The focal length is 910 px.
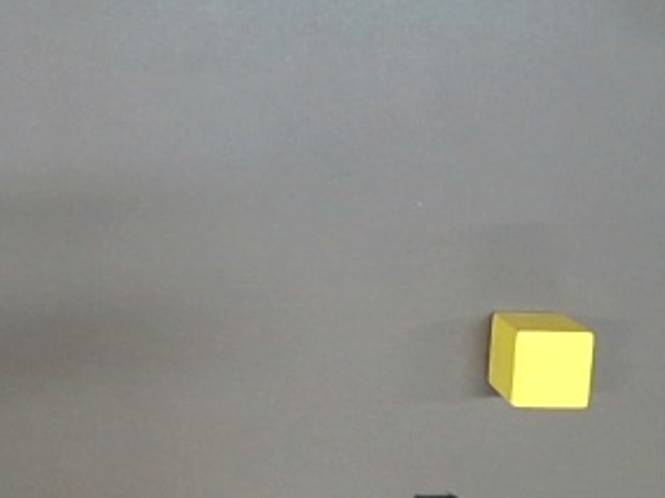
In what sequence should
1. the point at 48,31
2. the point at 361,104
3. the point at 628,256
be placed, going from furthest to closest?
the point at 628,256 → the point at 361,104 → the point at 48,31

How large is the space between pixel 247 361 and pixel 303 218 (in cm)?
10.3

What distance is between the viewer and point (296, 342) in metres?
0.614

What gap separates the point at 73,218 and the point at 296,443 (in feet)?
0.703

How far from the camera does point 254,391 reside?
24.26 inches

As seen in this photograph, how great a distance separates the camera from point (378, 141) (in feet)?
1.955

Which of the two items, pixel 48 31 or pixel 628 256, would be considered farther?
pixel 628 256

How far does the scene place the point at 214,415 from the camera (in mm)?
615

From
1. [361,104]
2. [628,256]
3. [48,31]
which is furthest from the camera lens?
[628,256]

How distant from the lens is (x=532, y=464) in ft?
2.164

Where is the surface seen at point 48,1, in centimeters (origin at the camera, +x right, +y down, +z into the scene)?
(-17.8, -15.6, 54.3)

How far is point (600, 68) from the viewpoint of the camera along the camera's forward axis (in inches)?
24.01

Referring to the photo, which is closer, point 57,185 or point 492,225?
point 57,185

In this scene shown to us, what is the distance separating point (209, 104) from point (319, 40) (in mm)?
81

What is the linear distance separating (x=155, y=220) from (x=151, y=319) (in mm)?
66

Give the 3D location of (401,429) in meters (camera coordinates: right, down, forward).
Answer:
(0.045, 0.122, 0.639)

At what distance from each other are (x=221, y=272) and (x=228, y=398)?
0.286ft

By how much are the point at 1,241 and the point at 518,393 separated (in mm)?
345

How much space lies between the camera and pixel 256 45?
1.870 feet

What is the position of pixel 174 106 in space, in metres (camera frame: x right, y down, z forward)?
(-0.101, -0.091, 0.569)

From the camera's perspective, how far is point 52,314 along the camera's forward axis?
58.3cm

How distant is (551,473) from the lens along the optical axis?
0.663 metres

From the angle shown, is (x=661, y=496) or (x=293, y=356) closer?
(x=293, y=356)
